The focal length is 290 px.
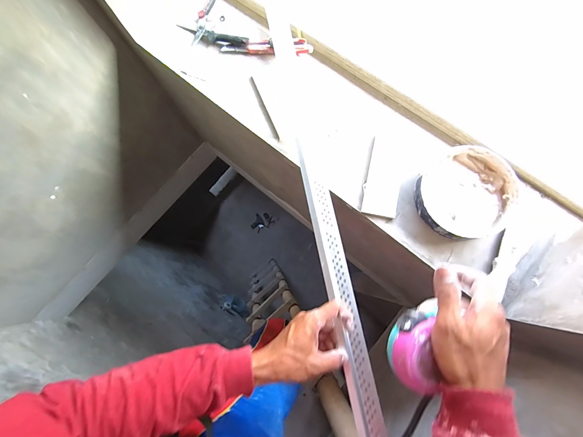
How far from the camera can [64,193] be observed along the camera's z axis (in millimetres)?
803

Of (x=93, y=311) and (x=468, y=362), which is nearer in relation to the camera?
(x=468, y=362)

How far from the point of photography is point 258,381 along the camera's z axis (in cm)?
35.6

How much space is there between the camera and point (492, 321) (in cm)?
27.1

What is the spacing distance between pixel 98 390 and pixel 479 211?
0.58 metres

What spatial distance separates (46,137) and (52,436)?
2.192 feet

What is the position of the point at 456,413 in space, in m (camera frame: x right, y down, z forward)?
(0.147, 0.173, 0.254)

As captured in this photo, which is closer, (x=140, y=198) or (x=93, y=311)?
(x=140, y=198)

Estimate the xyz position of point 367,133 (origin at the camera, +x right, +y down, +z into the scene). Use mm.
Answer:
(141, -158, 534)

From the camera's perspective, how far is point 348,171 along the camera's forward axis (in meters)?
0.51

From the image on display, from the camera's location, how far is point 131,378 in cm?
32.5

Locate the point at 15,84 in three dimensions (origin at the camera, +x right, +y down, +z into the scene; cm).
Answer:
(-54.1, -26.3, 56.3)

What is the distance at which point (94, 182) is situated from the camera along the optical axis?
0.86 m

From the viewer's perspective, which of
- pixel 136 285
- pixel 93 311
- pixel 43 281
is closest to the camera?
pixel 43 281

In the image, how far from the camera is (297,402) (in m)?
0.85

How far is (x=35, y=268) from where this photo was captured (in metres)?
0.91

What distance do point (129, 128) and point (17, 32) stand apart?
33.2cm

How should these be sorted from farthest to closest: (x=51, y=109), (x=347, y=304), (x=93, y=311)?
(x=93, y=311), (x=51, y=109), (x=347, y=304)

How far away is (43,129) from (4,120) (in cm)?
6.5

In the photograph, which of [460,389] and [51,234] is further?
[51,234]

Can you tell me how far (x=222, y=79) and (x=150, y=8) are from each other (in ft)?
0.71

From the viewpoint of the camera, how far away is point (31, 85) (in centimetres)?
58.2

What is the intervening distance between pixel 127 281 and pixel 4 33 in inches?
61.24
